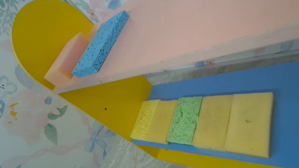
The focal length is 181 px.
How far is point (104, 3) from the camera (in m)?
0.71
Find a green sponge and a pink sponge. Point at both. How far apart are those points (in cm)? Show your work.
Green sponge: at (184, 120), depth ≈ 44.1 cm
Pink sponge: at (66, 60), depth ≈ 35.4 cm
Gap in the image plane ≈ 27.5 cm
Depth gap = 44.1 - 35.4 = 8.7 cm
Straight-line distance = √(gap in the image plane² + depth gap²) = √(27.5² + 8.7²) = 28.8 cm
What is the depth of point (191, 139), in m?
0.40
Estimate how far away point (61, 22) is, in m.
0.43
